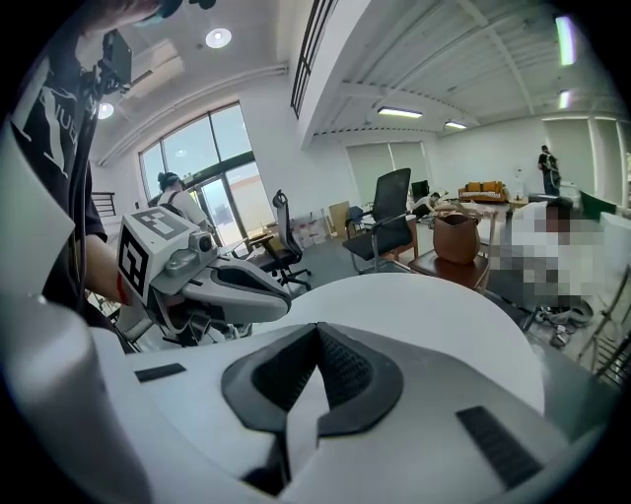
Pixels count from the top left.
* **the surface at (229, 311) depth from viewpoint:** 12 centimeters
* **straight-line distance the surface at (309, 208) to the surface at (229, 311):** 377 centimeters
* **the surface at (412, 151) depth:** 407 centimeters
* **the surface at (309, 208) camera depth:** 372 centimeters
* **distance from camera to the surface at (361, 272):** 166 centimeters
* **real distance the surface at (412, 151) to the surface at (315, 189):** 386 centimeters
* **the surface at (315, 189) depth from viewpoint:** 366 centimeters
